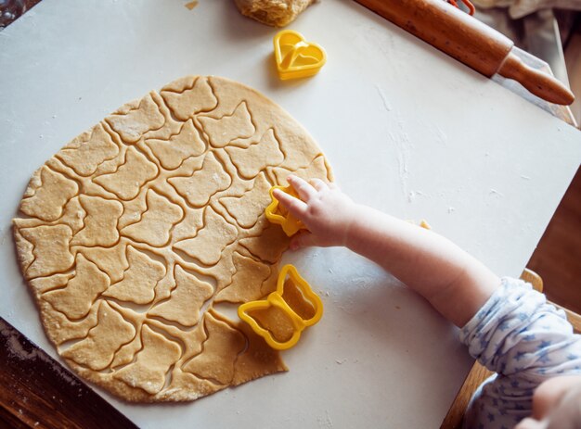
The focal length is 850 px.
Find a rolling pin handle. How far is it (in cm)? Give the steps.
Location: (535, 81)
Endpoints: (503, 62), (573, 101)
Size in pixels = sqrt((573 - 503)^2 + (101 - 62)^2) = 80 px
True size: about 8.1 cm
Depth = focal length * true size / size in pixels = 850 * 8.1 / 80 = 86.1 cm
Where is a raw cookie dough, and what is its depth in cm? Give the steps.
Location: (163, 237)
Endpoints: (102, 384), (230, 82)
Size in pixels = sqrt((230 - 102)^2 + (384 - 82)^2) = 328 px
True size: about 30.5 cm
Depth = focal length * true size / size in pixels = 850 * 30.5 / 328 = 79.0 cm
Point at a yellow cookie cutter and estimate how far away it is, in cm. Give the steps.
Location: (284, 308)
Endpoints: (257, 334), (309, 285)
Size in pixels = sqrt((309 - 257)^2 + (334 - 285)^2) = 71 px
True size: about 6.3 cm
Depth = focal length * true size / size in pixels = 850 * 6.3 / 71 = 75.4 cm
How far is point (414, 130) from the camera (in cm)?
85.1
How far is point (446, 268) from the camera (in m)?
0.750
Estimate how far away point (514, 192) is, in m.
0.833
